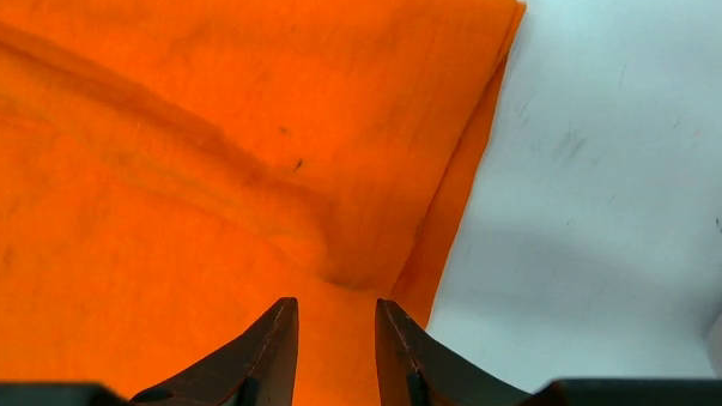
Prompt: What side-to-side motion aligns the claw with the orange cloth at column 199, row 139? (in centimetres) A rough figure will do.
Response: left by 5 centimetres

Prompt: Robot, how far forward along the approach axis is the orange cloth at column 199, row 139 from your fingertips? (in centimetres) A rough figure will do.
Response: 6 centimetres

